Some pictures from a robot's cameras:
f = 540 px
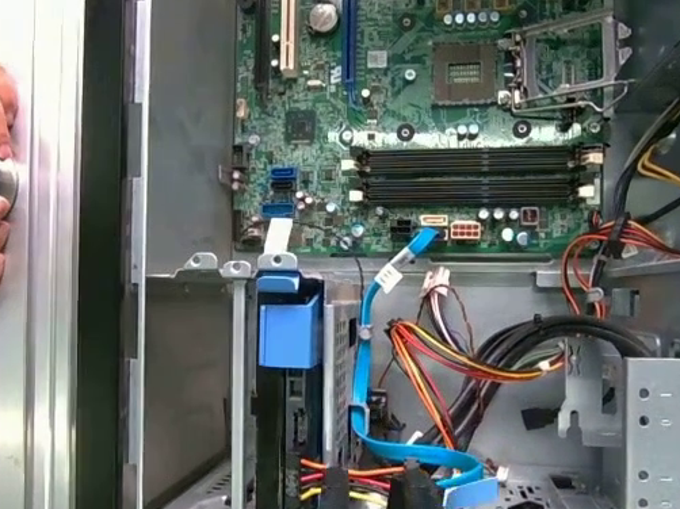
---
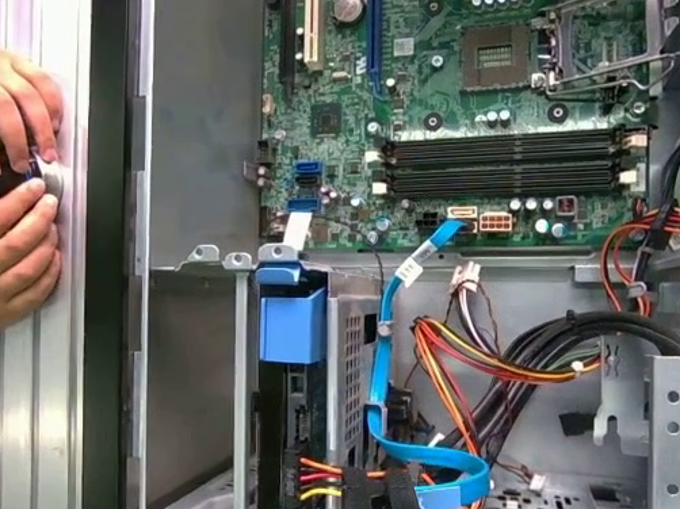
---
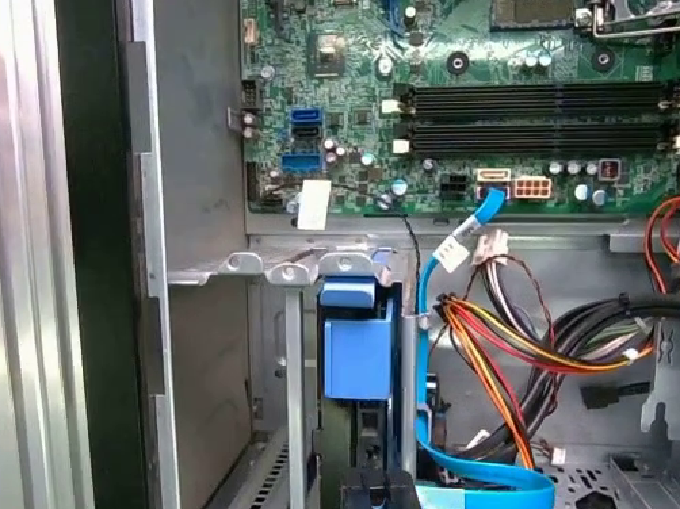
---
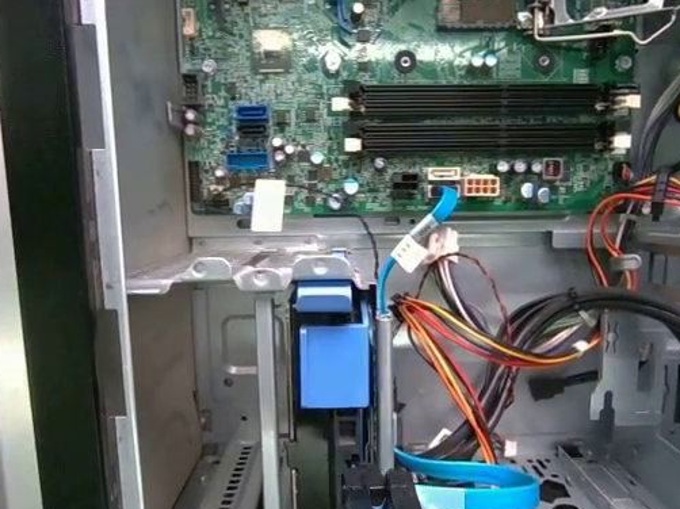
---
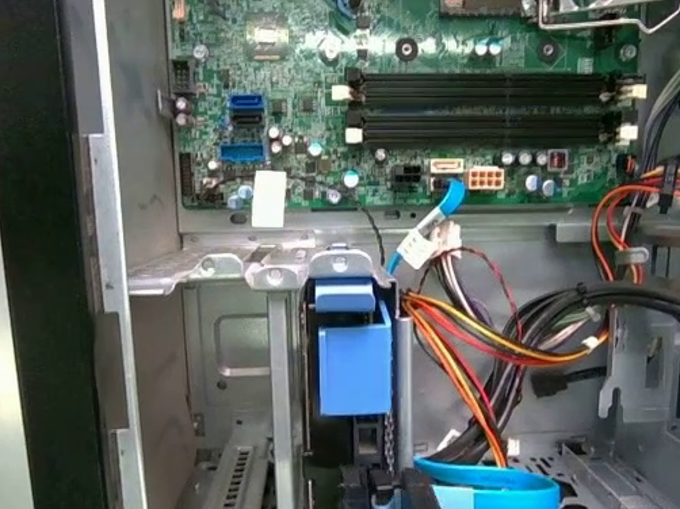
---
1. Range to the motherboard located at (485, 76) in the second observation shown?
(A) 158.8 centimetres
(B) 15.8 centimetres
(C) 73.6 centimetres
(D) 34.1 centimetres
D
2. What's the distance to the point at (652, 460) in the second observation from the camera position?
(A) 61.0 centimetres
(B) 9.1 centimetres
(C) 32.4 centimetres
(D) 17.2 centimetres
D
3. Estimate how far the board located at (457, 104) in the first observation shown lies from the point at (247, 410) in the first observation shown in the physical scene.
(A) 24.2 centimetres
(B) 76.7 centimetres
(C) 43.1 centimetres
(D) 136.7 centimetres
A
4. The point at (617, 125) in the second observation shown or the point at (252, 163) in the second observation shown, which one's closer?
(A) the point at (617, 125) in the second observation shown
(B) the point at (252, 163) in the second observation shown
A
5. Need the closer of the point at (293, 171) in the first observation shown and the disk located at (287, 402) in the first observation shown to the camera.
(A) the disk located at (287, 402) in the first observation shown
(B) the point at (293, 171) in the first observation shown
A
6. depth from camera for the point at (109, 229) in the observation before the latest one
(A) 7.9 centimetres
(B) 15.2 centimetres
B
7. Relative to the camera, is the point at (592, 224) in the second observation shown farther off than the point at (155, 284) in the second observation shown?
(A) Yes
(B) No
A
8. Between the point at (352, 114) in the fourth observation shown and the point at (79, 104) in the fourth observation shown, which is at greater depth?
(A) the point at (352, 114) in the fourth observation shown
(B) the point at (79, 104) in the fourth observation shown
A
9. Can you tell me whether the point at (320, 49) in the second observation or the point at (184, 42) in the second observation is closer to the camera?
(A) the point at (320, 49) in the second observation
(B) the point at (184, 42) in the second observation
B
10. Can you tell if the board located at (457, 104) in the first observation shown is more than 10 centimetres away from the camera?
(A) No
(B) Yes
B
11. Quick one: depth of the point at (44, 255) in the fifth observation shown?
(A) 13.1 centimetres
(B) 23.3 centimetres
A
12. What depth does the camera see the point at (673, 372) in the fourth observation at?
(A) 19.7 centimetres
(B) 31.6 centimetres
B
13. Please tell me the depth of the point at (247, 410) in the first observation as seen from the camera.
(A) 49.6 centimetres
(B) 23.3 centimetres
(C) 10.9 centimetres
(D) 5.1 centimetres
B
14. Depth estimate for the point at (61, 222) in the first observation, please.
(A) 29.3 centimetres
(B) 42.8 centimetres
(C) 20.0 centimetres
B
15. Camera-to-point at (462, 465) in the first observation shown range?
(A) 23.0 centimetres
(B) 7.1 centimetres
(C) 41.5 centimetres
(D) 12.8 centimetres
A
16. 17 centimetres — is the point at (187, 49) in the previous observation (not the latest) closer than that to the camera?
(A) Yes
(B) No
B
